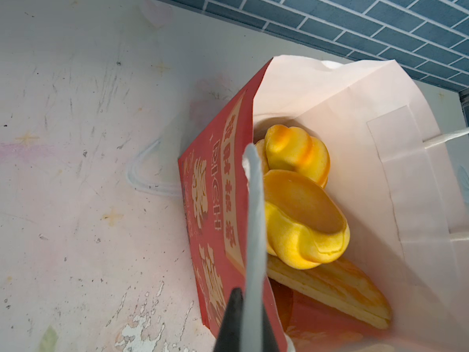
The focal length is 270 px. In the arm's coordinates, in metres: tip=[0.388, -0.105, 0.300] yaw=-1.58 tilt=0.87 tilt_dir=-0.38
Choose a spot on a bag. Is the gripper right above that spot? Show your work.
Bag: at (357, 104)
Spot straight below the gripper: (151, 258)
Offset right in the picture ≈ 0.128 m
Offset up in the picture ≈ 0.117 m
Picture right, in the arm's axes = (cos(yaw), sin(yaw)) = (cos(-1.58), sin(-1.58)) = (-0.009, -1.000)
Picture up, in the arm's axes = (-sin(yaw), cos(yaw)) = (1.000, -0.009)
Move = offset right · picture right + offset up · picture up = 0.128 · (-0.009, -1.000) + 0.117 · (1.000, -0.009) = (0.116, -0.129) m
Target = tip + move = (0.388, -0.105) + (0.116, -0.129) = (0.504, -0.234) m
Distance to move = √(0.116² + (-0.129)²) = 0.173 m
Lined up (within 0.02 m)? 0.173 ≥ 0.02, so no
